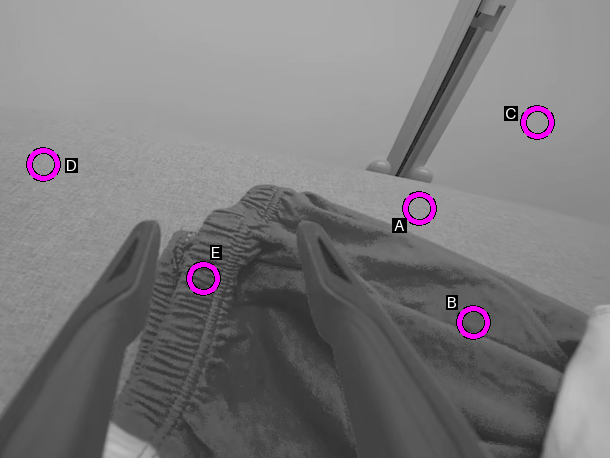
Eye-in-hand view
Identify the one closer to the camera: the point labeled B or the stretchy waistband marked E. the stretchy waistband marked E
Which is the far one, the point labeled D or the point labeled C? the point labeled C
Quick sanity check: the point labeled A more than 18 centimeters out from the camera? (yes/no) yes
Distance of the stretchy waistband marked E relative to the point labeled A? 22.1 centimeters
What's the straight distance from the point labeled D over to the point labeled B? 29.0 centimeters
